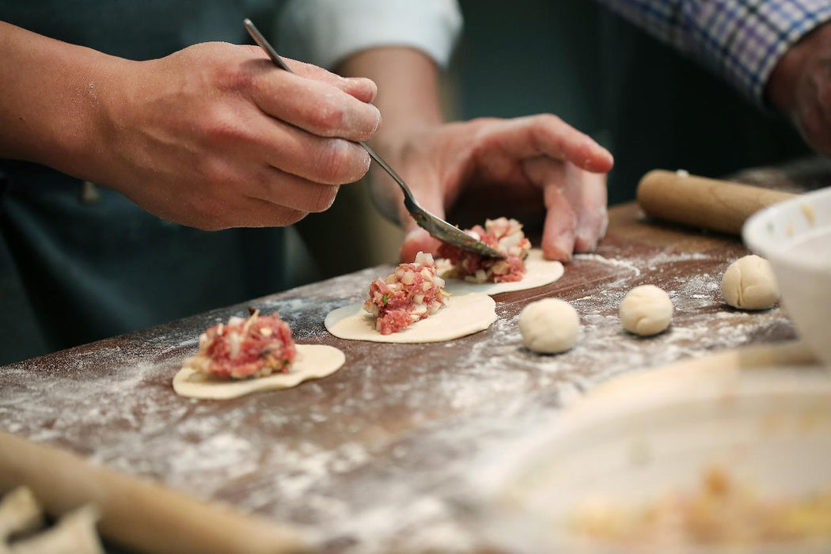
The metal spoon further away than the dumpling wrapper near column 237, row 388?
yes
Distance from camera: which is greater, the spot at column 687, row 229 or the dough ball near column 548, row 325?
My answer is the spot at column 687, row 229.
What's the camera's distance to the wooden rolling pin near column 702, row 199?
Approximately 29.2 inches.
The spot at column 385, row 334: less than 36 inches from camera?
yes
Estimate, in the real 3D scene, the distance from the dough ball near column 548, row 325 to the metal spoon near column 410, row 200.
About 4.9 inches, straight-line.
